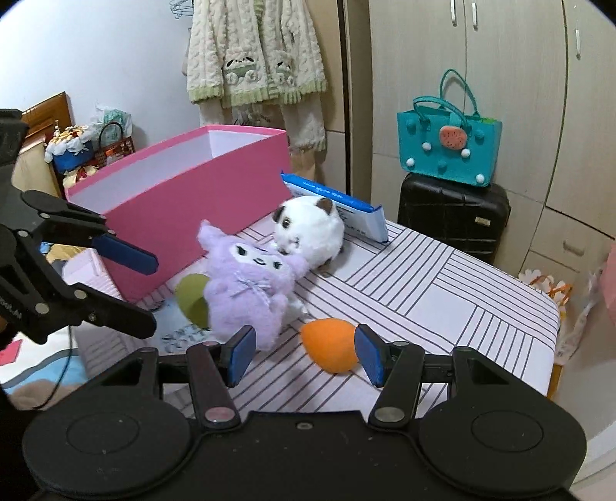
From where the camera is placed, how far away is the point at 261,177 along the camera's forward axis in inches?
14.53

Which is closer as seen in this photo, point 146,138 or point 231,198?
point 231,198

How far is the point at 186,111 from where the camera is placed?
1388 mm

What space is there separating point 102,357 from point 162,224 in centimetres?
15.5

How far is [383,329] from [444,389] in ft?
0.255

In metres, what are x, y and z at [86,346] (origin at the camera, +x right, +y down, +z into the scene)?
(-0.232, 0.085, 0.234)

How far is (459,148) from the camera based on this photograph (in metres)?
0.683

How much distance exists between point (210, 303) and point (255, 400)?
80 mm

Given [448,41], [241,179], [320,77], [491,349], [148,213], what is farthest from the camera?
[320,77]

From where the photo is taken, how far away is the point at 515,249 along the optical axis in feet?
2.891

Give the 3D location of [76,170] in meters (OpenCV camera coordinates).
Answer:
(-1.036, -0.440, 0.952)

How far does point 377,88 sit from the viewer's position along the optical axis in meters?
0.899

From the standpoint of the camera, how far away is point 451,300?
26.0 cm

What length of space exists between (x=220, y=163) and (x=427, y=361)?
0.302 m

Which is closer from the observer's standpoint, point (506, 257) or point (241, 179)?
point (241, 179)

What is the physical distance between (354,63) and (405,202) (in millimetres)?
578

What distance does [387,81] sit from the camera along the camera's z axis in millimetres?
858

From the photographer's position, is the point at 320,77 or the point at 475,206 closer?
the point at 475,206

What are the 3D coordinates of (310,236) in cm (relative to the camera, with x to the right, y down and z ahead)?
(0.7, -2.8, 27.0)

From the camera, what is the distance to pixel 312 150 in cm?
131.6

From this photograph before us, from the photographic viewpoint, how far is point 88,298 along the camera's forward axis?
0.395ft

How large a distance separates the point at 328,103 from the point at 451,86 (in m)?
0.617

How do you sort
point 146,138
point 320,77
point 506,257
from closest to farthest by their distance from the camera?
point 506,257, point 320,77, point 146,138
